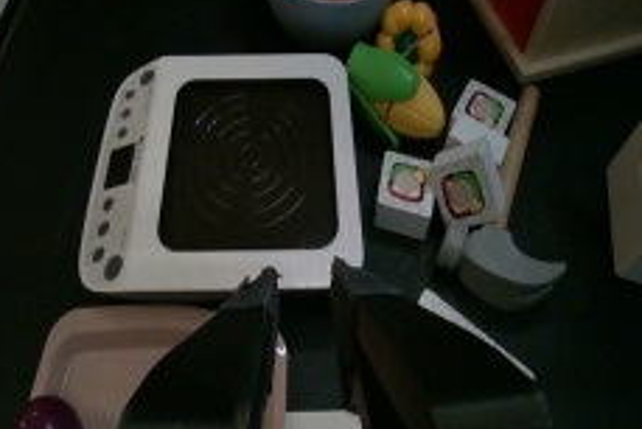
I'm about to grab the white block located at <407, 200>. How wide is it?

3.5 centimeters

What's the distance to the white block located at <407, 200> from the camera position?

29.5 centimeters

